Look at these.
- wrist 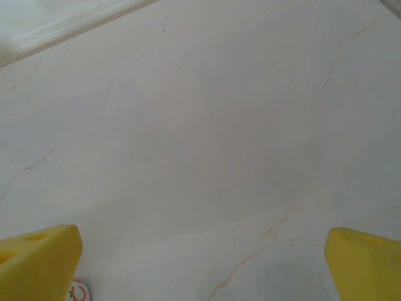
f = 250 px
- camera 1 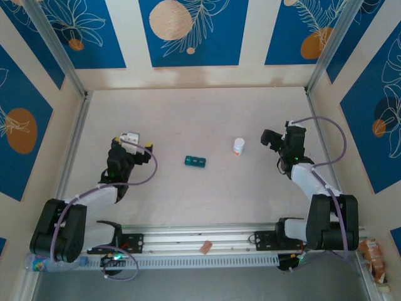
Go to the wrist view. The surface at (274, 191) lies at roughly 20.6 cm from the camera.
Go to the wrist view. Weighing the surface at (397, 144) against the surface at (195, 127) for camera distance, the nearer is the surface at (397, 144).
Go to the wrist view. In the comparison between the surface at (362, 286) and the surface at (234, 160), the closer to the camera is the surface at (362, 286).
